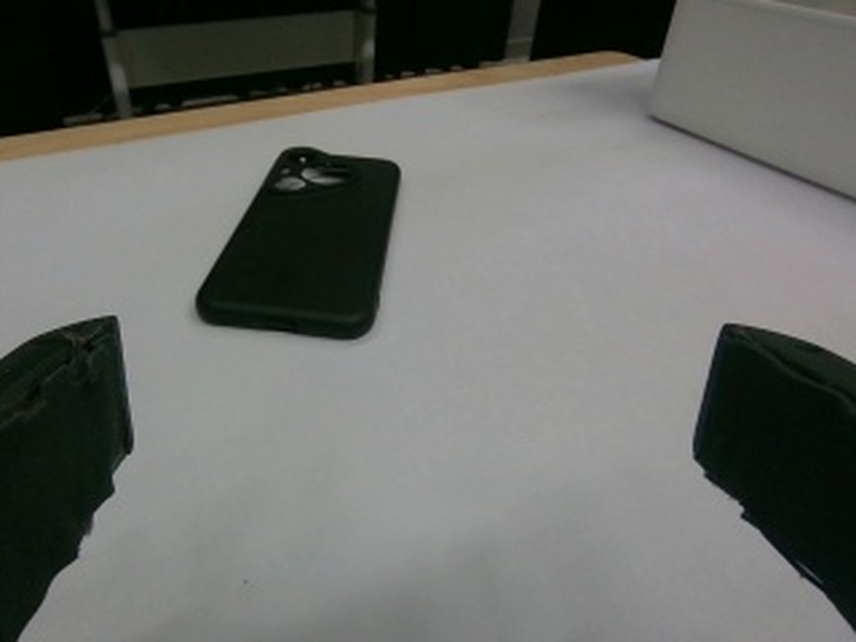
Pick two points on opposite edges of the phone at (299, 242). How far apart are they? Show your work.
Real span ≈ 7.5 cm
Opposite edges: (234, 231), (382, 256)
Apparent span = √((382 − 234)² + (256 − 231)²) = 150 px
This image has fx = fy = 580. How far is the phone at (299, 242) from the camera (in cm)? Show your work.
Depth = focal length × real span ÷ apparent span = 580 × 7.5 ÷ 150 = 29.0 cm
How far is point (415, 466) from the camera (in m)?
0.196
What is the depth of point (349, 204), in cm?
31.4
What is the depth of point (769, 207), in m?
0.353
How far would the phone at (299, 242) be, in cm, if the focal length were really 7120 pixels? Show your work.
Depth = focal length × real span ÷ apparent span = 7120 × 7.5 ÷ 150 = 356.0 cm
